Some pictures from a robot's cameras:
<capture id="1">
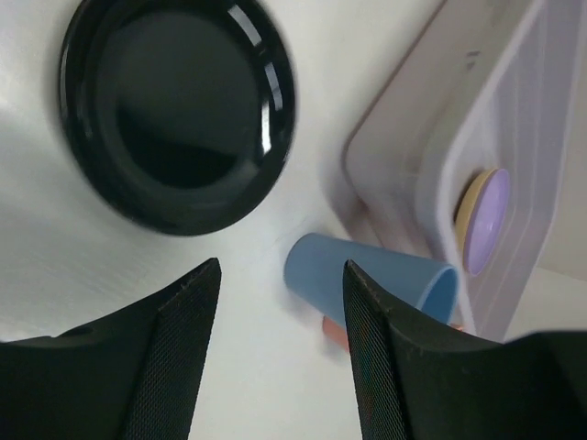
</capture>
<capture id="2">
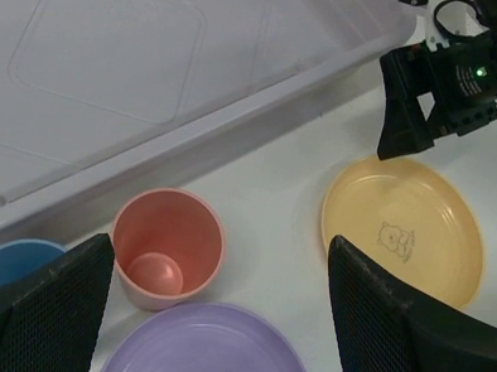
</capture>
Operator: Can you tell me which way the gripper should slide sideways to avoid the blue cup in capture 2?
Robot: right
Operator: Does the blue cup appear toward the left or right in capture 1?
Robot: right
